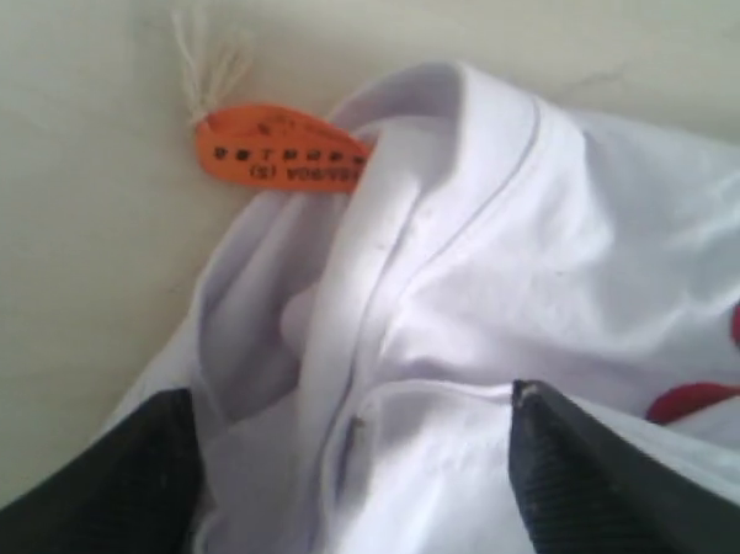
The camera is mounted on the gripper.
To face the orange tag head-on, the hand should translate 1 inch to the left and 2 inches up.
With the gripper as reference, the white T-shirt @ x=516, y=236 sits to the right.
The distance between the lens and the orange tag is 5 inches.
As shown by the wrist cam, the gripper reaches the white T-shirt in aim by moving up.
